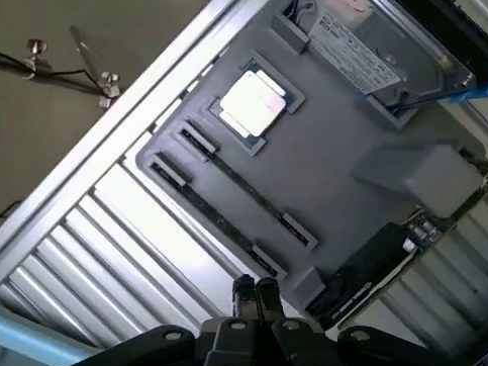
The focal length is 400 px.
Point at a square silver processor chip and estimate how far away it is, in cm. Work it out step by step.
Location: (252, 105)
Endpoints: (232, 126), (273, 81)
Size in the image = √((273 - 232)² + (126 - 81)²) = 61 px
Physical size ≈ 4.8 cm
Distance = focal length · physical size / size in the image = 400 · 4.8 / 61 = 31.5 cm
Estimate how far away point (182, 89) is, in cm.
33.8
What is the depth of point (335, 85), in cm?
32.1
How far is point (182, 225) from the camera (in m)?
0.352
